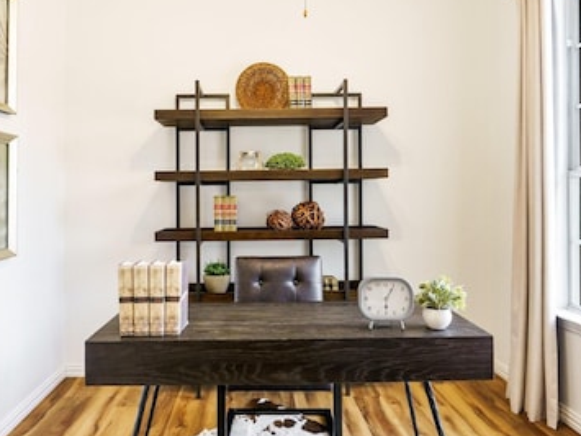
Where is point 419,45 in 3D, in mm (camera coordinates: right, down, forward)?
(925, -1248, 3629)

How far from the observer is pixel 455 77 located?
365 cm

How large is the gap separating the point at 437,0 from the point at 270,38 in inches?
48.6

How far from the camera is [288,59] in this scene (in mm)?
3573

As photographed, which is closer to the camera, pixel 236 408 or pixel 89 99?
pixel 236 408

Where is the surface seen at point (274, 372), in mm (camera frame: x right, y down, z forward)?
(-62, 549, 1816)

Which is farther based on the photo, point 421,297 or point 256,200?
point 256,200

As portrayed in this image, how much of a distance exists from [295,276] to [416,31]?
205 cm

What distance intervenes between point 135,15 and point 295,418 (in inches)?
113

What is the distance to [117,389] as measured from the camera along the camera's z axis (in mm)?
3270

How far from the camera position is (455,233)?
371cm

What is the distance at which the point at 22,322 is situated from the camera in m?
2.84

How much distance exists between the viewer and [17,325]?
2.78 m

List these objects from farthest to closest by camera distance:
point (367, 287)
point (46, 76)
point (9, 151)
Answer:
point (46, 76), point (9, 151), point (367, 287)

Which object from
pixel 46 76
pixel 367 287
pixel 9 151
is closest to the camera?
pixel 367 287

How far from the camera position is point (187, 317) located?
205cm

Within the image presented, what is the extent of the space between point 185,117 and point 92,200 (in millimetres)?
955

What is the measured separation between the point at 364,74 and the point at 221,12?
43.9 inches

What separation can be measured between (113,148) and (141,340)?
2103mm

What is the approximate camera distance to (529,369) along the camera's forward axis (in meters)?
2.92

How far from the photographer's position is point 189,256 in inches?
140

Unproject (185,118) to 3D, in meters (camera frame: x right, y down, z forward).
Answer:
(-0.68, -0.64, 3.20)
